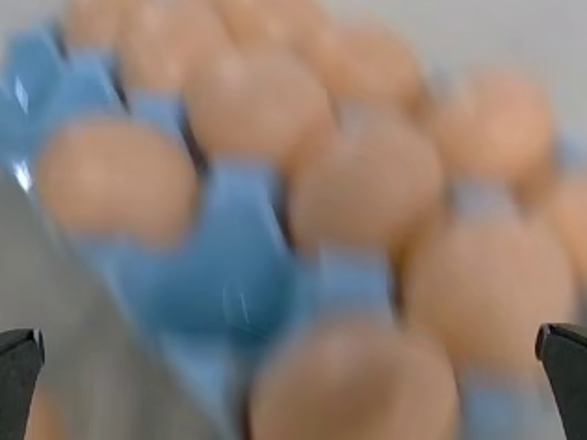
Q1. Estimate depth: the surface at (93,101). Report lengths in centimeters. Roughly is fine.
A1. 24 cm

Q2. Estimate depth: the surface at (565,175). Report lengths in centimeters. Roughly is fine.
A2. 21 cm

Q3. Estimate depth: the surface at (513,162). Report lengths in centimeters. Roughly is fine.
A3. 21 cm

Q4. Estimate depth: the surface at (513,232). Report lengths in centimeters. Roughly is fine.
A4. 17 cm

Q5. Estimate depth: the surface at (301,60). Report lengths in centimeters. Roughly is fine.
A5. 24 cm

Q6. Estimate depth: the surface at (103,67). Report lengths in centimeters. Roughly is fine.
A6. 25 cm

